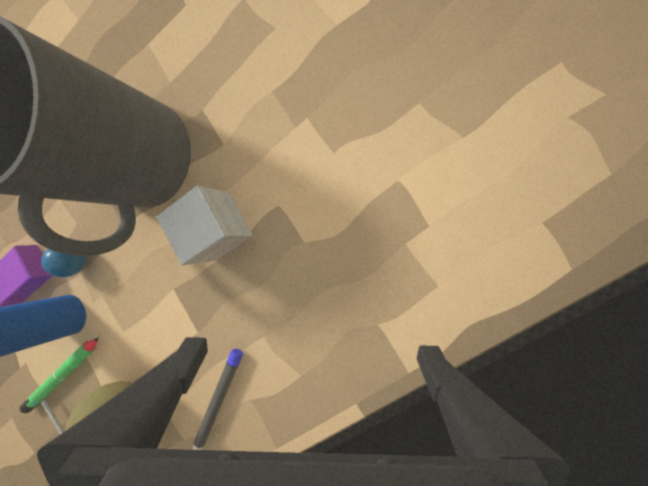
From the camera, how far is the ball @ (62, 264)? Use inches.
around 9.8 inches
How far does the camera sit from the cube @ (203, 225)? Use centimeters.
around 19.6 centimeters
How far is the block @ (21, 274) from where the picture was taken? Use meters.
around 0.268 meters
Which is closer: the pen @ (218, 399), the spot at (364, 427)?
the pen @ (218, 399)
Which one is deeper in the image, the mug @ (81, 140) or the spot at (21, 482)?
the spot at (21, 482)
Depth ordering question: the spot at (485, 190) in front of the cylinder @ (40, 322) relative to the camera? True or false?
true
